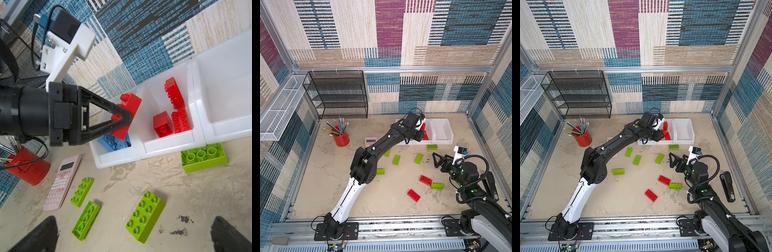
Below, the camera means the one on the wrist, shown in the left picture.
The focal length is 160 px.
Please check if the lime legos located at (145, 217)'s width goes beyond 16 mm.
Yes.
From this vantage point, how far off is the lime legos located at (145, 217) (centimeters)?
Approximately 23.7 cm.
